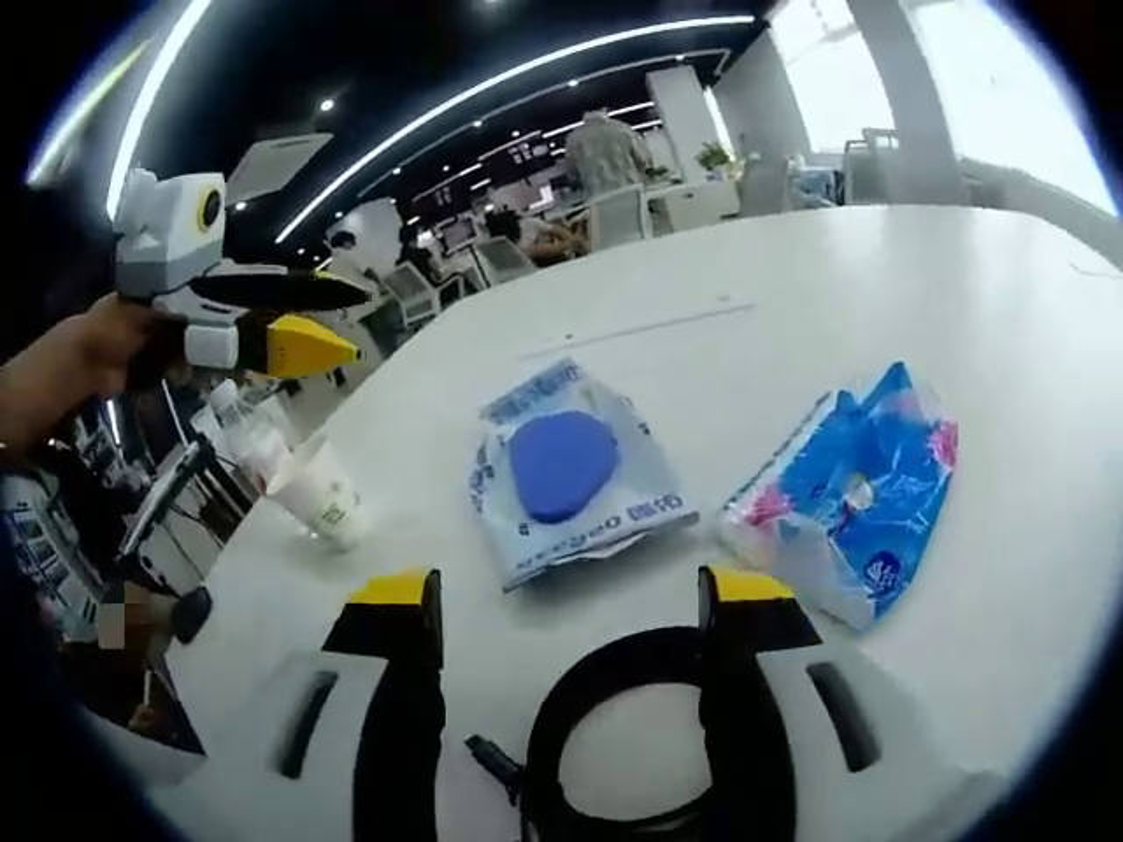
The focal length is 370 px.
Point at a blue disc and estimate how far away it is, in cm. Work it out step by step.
Position in the image: (562, 465)
Edge pixels: (515, 478), (617, 453)
Size in the image = √((617 − 515)² + (478 − 453)²) = 105 px
True size ≈ 7.2 cm
Distance from the camera = focal length × true size ÷ size in the image = 370 × 7.2 ÷ 105 = 25.4 cm
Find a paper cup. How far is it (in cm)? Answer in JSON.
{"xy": [321, 497], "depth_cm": 23.9}
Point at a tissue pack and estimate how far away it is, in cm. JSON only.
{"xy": [860, 492], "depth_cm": 12.4}
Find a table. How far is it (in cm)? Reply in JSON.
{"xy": [737, 299], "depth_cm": 38.8}
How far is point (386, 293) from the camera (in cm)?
303.2
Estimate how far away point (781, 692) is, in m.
0.045
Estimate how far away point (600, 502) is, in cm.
20.7
